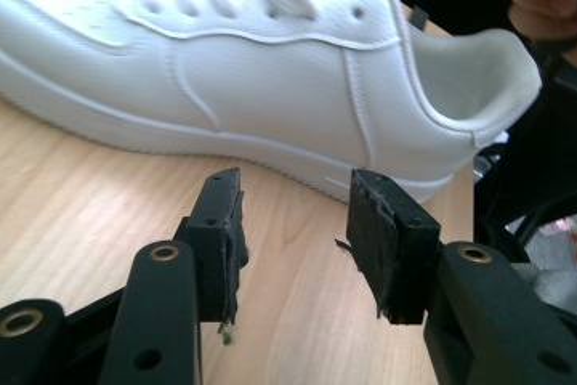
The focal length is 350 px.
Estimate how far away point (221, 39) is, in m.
0.146
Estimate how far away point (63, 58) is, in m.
0.147
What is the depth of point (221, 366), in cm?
15.1
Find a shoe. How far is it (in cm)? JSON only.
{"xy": [302, 85], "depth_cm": 15.5}
